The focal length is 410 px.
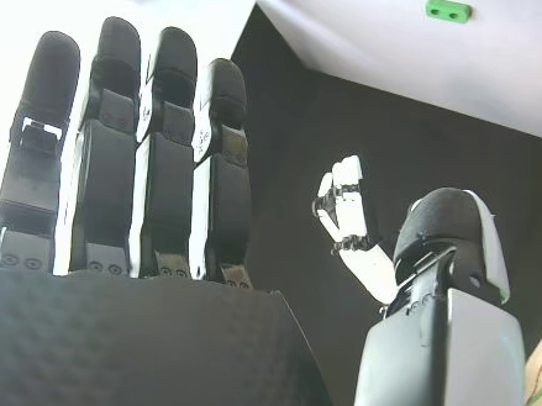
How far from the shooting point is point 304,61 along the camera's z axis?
93.8 cm

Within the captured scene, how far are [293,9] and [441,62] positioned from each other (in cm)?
24.3

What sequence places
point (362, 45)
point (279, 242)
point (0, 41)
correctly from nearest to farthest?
point (0, 41) → point (362, 45) → point (279, 242)

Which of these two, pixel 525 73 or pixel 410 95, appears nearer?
pixel 525 73

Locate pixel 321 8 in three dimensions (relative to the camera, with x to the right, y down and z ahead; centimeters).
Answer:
(7.2, -28.3, 65.8)

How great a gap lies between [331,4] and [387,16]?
3.21 inches

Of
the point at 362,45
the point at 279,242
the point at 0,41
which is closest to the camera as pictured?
the point at 0,41

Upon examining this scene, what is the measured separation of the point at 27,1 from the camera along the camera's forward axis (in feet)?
1.498

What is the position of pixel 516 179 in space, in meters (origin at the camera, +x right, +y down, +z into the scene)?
(0.545, -0.049, 0.972)

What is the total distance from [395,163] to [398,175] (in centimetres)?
2.9

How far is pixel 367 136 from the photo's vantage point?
981mm

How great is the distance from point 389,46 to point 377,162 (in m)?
0.333

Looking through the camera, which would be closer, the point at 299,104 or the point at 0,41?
the point at 0,41

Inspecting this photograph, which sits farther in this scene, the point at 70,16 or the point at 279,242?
the point at 279,242

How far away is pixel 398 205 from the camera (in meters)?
0.994

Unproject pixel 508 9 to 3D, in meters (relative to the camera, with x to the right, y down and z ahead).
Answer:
(0.246, -0.199, 0.476)

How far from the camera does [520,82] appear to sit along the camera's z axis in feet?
2.070

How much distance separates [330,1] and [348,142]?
40.5 cm

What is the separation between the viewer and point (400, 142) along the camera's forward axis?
0.969 meters

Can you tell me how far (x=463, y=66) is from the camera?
66.4 cm

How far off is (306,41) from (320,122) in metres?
0.219

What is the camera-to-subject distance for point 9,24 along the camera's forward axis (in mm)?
452

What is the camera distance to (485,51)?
0.587 meters
